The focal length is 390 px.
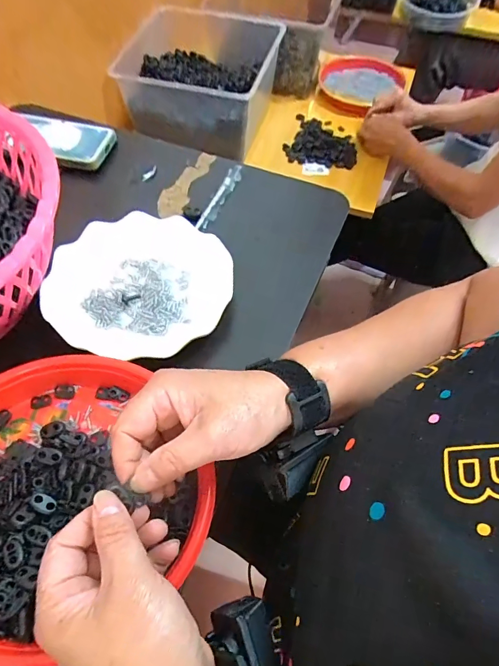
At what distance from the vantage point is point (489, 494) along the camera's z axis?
0.163 metres

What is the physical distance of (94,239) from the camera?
0.456 meters

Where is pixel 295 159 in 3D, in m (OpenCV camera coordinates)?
(0.102, -0.352, 1.000)

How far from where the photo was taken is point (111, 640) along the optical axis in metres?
0.149

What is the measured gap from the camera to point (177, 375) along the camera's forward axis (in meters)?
0.247

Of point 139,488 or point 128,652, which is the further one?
point 139,488

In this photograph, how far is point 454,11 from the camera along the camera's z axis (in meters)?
1.398

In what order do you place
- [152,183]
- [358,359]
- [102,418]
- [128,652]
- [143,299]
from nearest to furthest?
[128,652] < [358,359] < [102,418] < [143,299] < [152,183]

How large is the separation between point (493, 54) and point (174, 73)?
40.88 inches

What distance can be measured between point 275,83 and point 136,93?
0.399 m

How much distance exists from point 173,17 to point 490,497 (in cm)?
116.2

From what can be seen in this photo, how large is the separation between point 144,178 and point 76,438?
0.351 metres

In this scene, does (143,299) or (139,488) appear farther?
(143,299)

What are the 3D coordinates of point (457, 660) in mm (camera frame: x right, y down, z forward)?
(84, 130, 125)

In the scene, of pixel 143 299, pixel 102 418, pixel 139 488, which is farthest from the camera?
pixel 143 299

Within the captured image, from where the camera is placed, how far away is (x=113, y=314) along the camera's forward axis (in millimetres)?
412

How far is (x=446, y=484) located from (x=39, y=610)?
0.700 feet

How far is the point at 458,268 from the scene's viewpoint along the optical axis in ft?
3.593

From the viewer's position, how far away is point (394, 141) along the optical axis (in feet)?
3.372

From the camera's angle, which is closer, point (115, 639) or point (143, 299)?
point (115, 639)

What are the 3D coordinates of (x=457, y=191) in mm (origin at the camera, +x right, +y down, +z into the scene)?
(425, -260, 900)

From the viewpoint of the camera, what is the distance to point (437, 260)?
3.596 ft

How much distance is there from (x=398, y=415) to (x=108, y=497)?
17.8cm
